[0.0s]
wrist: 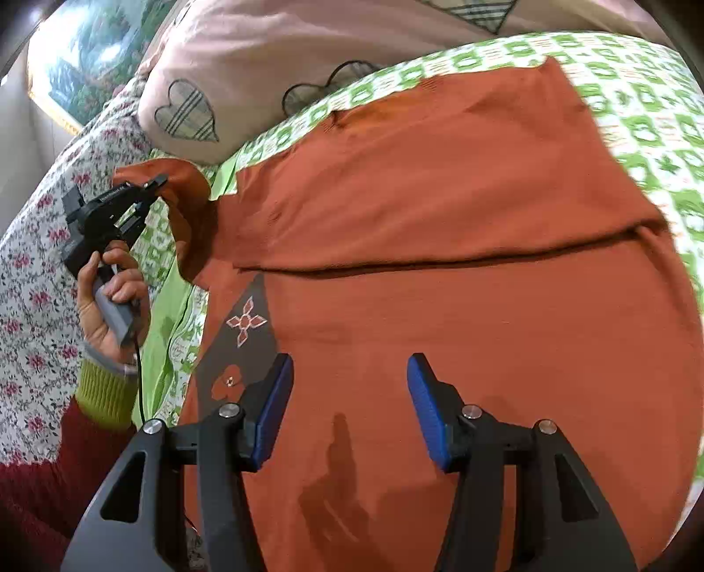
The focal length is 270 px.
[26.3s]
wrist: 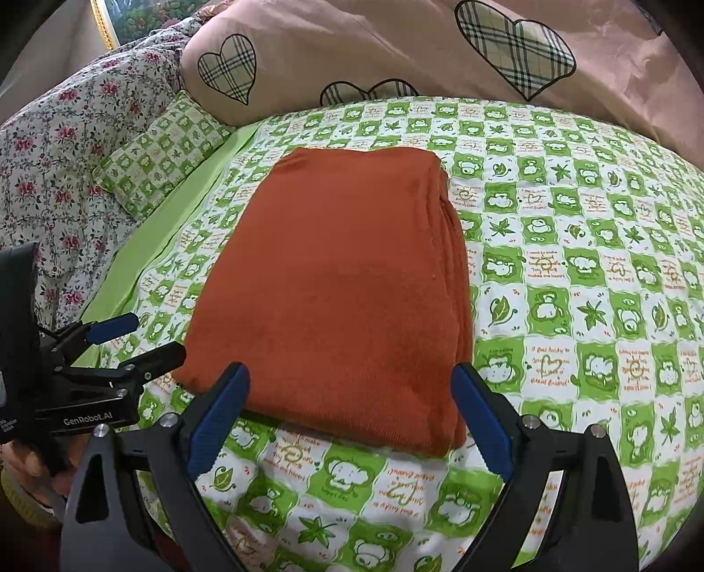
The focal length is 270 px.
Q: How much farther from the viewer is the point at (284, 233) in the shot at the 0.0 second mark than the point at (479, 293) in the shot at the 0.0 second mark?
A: about 13.2 cm
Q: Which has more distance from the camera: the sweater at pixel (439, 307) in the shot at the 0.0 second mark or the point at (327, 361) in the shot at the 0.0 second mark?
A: the point at (327, 361) in the shot at the 0.0 second mark
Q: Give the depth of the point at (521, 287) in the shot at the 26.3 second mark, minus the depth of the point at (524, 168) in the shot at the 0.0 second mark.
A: 3.7 cm
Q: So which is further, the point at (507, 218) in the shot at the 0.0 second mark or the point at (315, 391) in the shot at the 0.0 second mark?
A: the point at (315, 391) in the shot at the 0.0 second mark
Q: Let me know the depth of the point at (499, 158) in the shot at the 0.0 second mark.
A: about 16.5 cm
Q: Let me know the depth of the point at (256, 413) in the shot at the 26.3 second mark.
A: about 18.4 cm
